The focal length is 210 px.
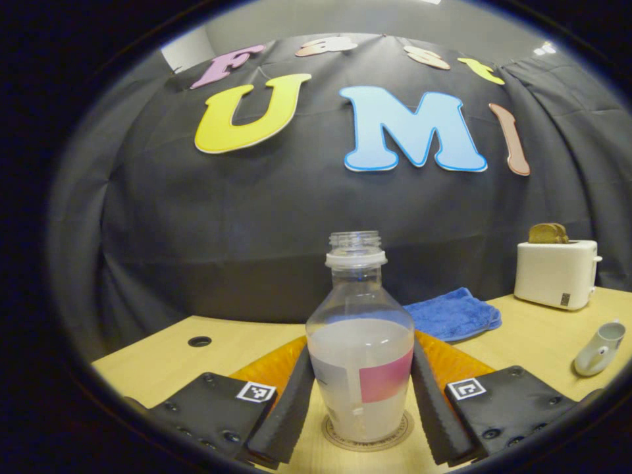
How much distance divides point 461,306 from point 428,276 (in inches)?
4.40

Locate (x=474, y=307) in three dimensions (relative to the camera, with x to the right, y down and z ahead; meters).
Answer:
(0.327, 0.172, 0.326)

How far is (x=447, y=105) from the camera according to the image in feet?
1.315

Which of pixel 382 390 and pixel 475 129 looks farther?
pixel 475 129

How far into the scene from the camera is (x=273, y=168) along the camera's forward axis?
1.477 feet

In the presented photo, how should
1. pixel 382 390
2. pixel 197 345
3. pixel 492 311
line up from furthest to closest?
pixel 197 345 > pixel 492 311 > pixel 382 390

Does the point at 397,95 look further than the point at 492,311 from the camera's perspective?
Yes

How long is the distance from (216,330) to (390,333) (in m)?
0.514

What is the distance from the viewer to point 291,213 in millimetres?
444

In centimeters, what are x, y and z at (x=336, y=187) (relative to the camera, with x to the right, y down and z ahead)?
(4.0, -11.9, 43.2)

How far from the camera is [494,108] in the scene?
38.8 centimetres

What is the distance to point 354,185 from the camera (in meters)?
0.427

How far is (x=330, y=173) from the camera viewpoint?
1.423 ft

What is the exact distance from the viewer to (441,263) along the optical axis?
0.410 metres

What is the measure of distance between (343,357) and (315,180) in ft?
1.338

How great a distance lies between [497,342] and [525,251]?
0.291 meters

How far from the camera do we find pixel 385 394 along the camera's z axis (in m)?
0.082

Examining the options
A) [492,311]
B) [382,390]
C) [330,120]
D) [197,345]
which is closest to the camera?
[382,390]

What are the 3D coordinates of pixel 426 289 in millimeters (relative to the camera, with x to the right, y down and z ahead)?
(250, 139, 420)

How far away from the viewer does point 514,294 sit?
357mm

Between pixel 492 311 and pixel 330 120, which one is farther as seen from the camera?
pixel 330 120

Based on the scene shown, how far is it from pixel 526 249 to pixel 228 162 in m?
0.786

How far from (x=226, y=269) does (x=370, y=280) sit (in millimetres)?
445
